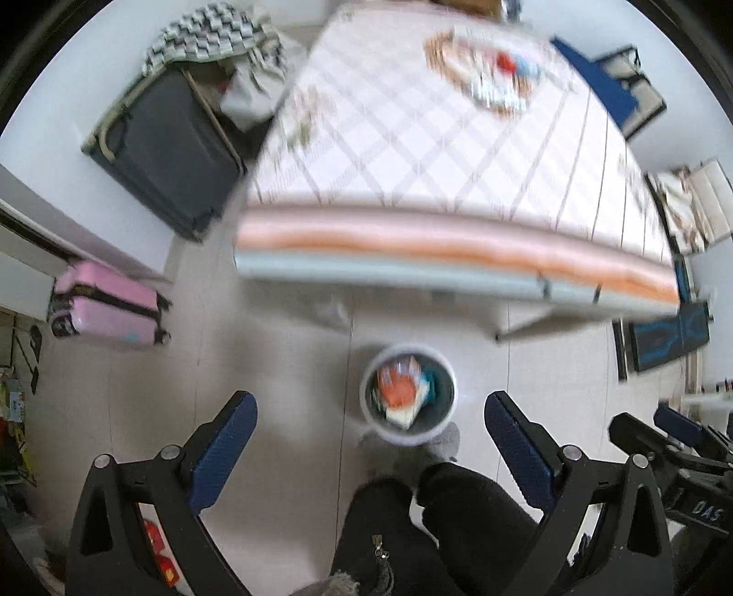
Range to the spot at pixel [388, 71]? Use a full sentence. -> Measured from the camera, the spot at pixel [388, 71] is 0.334 m away.
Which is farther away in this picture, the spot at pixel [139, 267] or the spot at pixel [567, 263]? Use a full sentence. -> Depth comparison of the spot at pixel [139, 267] and the spot at pixel [567, 263]: the farther is the spot at pixel [139, 267].
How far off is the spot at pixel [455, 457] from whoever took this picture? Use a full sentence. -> Along the camera's viewing axis, the spot at pixel [455, 457] is 0.839 m out.
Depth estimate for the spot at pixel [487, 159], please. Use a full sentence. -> The camera is separated from the spot at pixel [487, 159] by 0.287 m.
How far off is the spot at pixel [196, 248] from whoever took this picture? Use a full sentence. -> The distance between the lens and the spot at pixel [196, 248] is 1.045 m.
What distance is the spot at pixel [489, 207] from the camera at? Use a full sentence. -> From the viewpoint of this photo, the spot at pixel [489, 207] is 0.270 m away.
